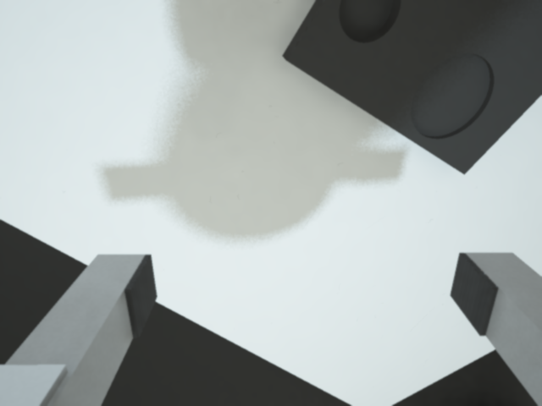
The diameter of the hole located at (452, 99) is 1.7 in.
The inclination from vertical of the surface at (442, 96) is 90 deg.
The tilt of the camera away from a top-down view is 38 deg.
